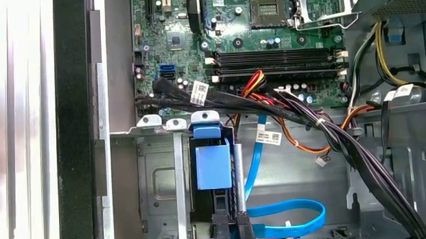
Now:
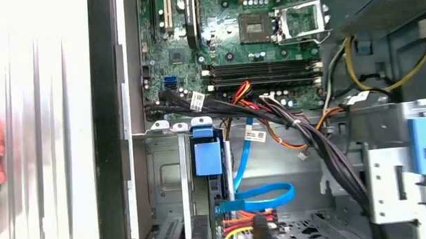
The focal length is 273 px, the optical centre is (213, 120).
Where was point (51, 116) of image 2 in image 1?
[26, 109]
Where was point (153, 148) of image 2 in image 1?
[146, 150]
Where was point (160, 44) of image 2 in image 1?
[156, 27]
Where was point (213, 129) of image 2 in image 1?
[221, 128]
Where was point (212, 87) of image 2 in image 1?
[217, 78]
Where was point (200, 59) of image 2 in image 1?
[203, 45]
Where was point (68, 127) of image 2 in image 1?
[47, 123]
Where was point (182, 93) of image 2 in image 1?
[181, 84]
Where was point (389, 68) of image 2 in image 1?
[424, 61]
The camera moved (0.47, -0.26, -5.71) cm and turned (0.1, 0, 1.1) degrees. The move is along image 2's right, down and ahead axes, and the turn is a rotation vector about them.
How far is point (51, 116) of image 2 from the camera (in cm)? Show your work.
Match in image 1: (26, 109)
Lens distortion: small
Corrected for the turn = (26, 109) rotated by (-0.1, 0, -1.1) degrees = (26, 113)
Disparity in x = 26 − 51 = -25 px
Pixels from centre = 26 − 213 = -187 px
Depth = (focal length × move right − pixels from centre × move ahead) / disparity = (273 × 0.47 − (-187) × (-5.71)) / (-25) = (128.31 − 1067.77) / (-25) = -939.46 / (-25) = 37.6 cm
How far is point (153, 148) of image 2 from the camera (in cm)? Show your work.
Match in image 1: (146, 150)
Lens distortion: small
Corrected for the turn = (146, 150) rotated by (-0.1, 0, -1.1) degrees = (147, 152)
Disparity in x = 147 − 153 = -6 px, too small to triangulate
Depth ≈ 37.3 cm
